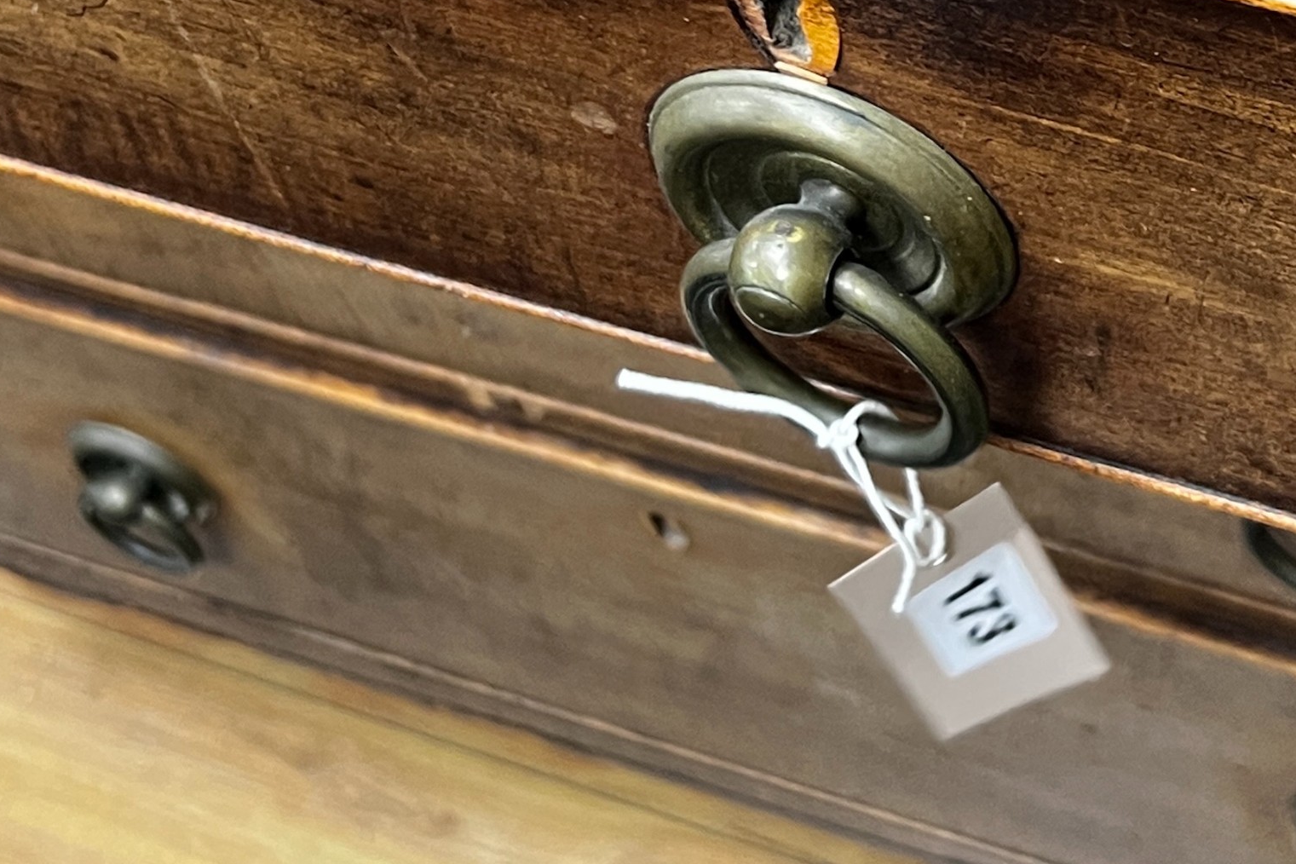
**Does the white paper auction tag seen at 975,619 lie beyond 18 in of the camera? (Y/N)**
Y

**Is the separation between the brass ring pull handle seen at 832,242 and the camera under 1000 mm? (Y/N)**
Y

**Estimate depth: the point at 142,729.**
106 cm

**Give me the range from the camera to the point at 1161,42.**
60 cm

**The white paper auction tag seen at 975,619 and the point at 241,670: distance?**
34 cm

